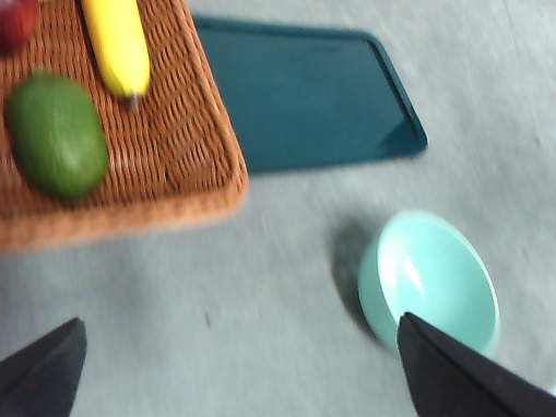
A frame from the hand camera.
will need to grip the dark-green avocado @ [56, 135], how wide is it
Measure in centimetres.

About 5.3 cm.

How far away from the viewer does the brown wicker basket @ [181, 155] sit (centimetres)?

About 36.2 cm.

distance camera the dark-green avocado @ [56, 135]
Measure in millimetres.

About 286 mm.

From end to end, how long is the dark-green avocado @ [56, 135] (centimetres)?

About 8.4 cm.

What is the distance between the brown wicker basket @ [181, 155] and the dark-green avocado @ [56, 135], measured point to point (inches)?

About 3.9 in.

